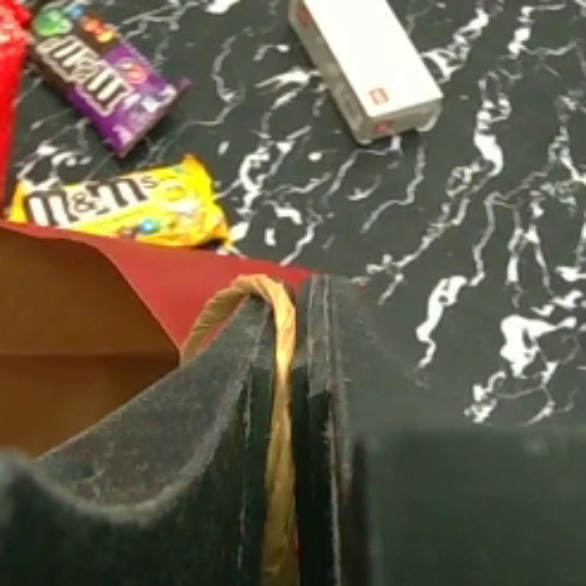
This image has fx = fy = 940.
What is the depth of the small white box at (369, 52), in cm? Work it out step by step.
Physical size: about 6.0 cm
Edge pixels: (324, 78), (403, 34)
Size in the image = sqrt((403 - 324)^2 + (78 - 34)^2) = 90 px
Distance from the camera = focal length * physical size / size in the image = 940 * 6.0 / 90 = 62.7 cm
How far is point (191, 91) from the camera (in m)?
0.612
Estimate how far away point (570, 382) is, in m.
0.557
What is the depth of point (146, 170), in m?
0.574
